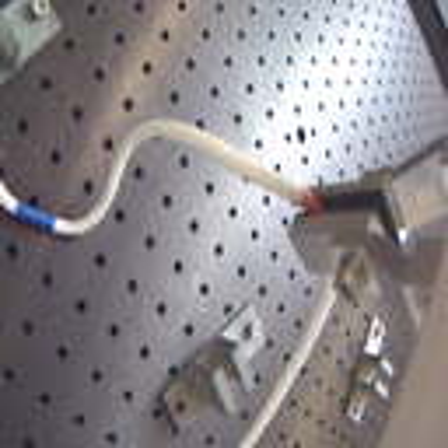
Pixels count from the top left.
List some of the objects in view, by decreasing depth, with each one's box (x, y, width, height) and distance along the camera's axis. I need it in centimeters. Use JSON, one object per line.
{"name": "gray metal bracket", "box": [346, 318, 50, 106], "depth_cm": 36.7}
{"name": "gray metal bracket", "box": [161, 304, 105, 126], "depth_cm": 24.6}

